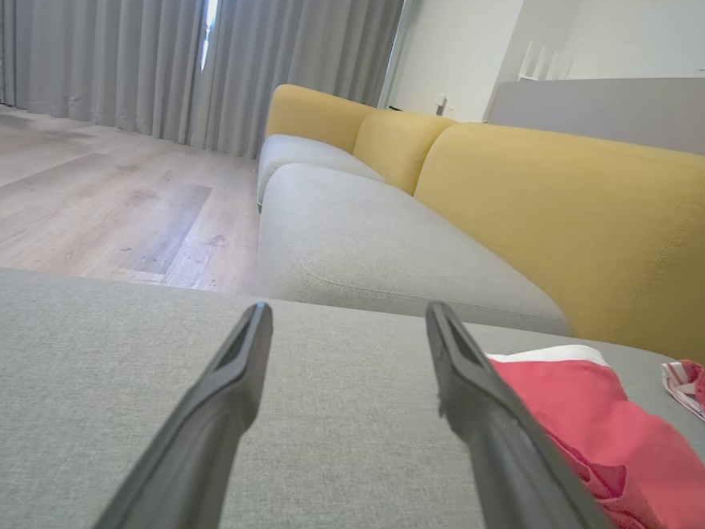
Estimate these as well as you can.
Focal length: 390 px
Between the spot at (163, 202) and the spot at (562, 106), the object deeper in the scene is the spot at (163, 202).
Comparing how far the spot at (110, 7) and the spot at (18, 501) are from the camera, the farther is the spot at (110, 7).
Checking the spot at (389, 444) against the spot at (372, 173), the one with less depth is the spot at (389, 444).
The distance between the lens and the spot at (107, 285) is 0.36 m.
